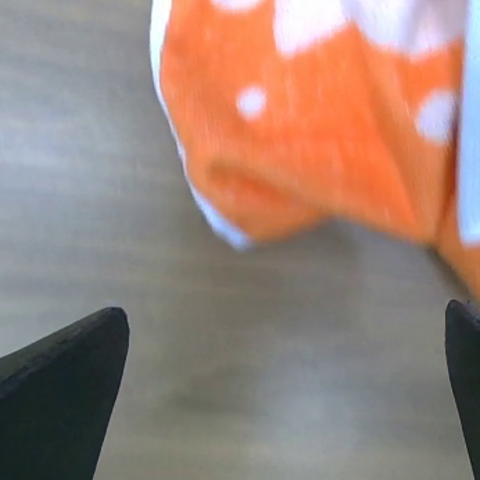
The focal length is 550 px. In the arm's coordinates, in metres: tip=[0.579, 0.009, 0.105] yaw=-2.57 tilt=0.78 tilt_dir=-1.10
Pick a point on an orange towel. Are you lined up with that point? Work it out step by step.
Orange towel: pixel (308, 28)
Going straight down, the gripper lands at: (274, 279)
Gap right in the image ≈ 0.011 m
Gap up in the image ≈ 0.085 m
Image right, in the arm's axes = (cos(yaw), sin(yaw)) = (cos(-2.57), sin(-2.57)) = (-0.841, -0.541)
Image up, in the arm's axes = (-sin(yaw), cos(yaw)) = (0.541, -0.841)
Move = gap right * image right + gap up * image up = 0.011 * (-0.841, -0.541) + 0.085 * (0.541, -0.841) = (0.037, -0.077) m
Target = tip + move = (0.579, 0.009) + (0.037, -0.077) = (0.616, -0.068) m
Length of the move = sqrt(0.037^2 + (-0.077)^2) = 0.085 m
Lined up (within 0.02 m)? 0.085 >= 0.02, so no
